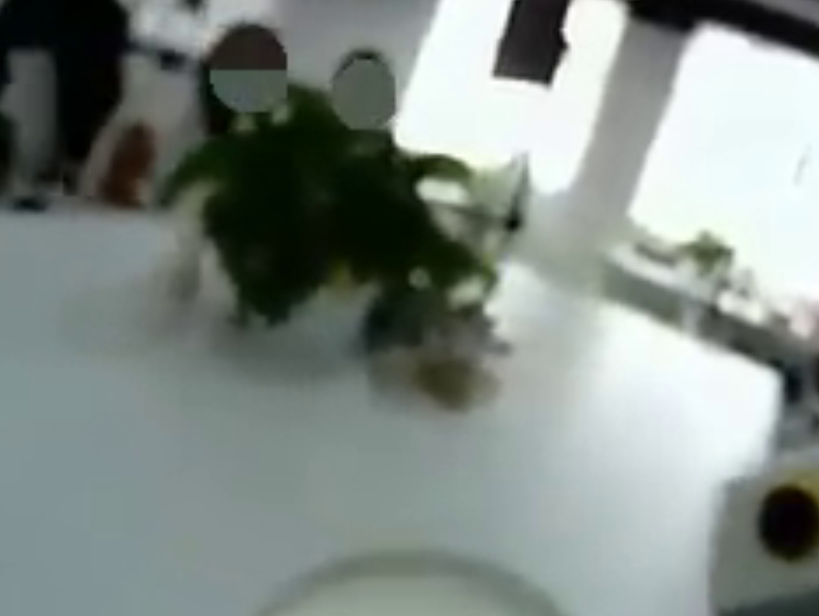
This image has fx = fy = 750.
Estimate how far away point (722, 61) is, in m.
4.696
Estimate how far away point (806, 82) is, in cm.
445.2
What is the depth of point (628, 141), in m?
5.115
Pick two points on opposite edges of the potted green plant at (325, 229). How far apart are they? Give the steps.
Actual size ≈ 28.0 cm
Edge pixels: (231, 288), (442, 157)
Size in the image = √((442 − 231)² + (288 − 157)²) = 248 px
